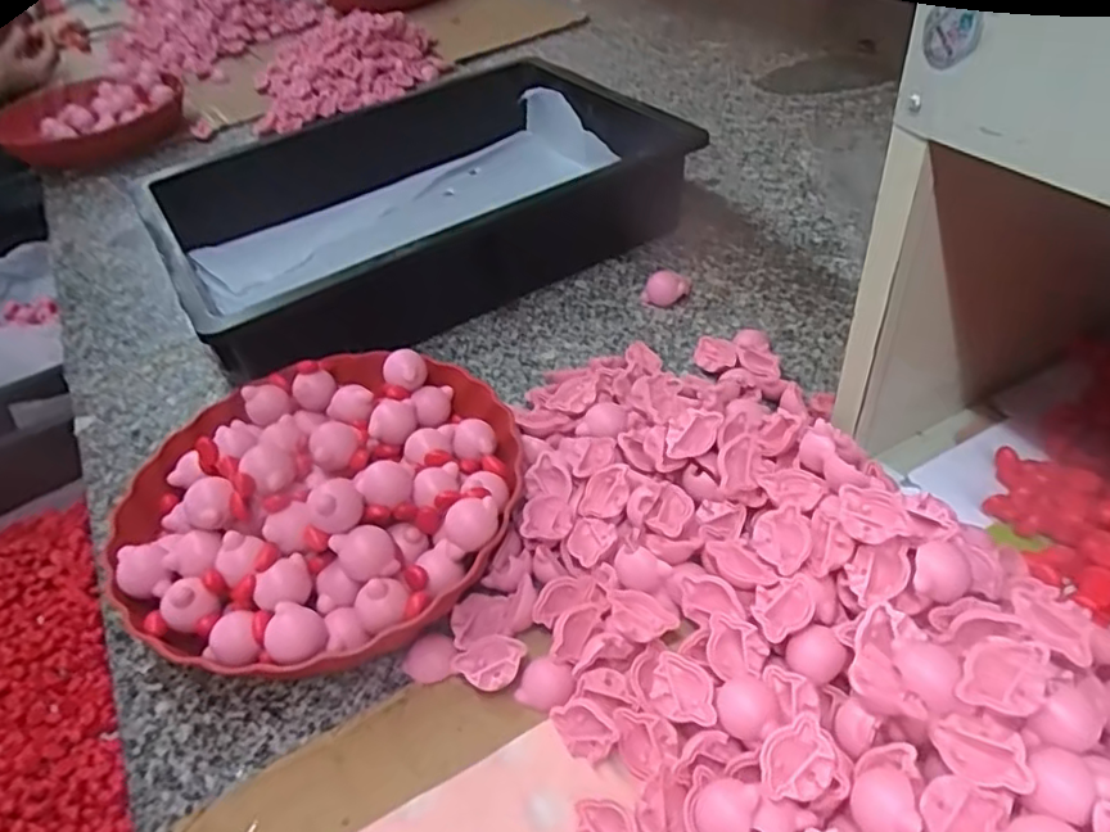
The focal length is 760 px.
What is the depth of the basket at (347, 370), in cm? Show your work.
Opposite edges: (112, 516), (512, 516)
Physical size ~ 24.4 cm
Size in pixels = 512 - 112 = 400 px
Distance from the camera = focal length * physical size / size in pixels = 760 * 24.4 / 400 = 46.4 cm
